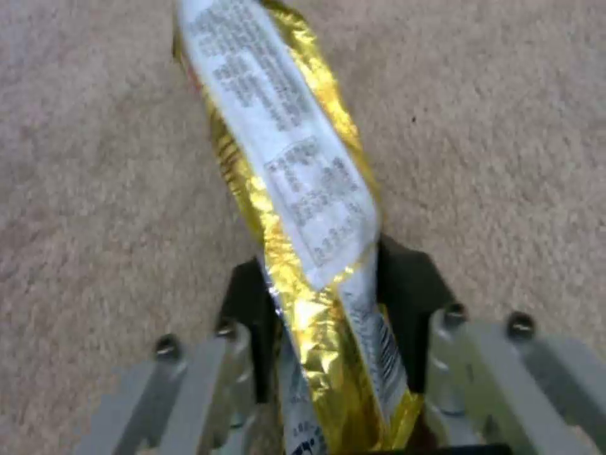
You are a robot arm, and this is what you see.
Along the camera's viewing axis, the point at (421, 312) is 8.5 cm out.
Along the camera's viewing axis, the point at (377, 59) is 15.6 cm out.
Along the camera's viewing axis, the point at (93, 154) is 14.7 cm out.
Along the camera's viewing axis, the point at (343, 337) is 9.2 cm out.
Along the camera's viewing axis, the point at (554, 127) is 13.7 cm out.
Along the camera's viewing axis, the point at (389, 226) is 12.7 cm out.
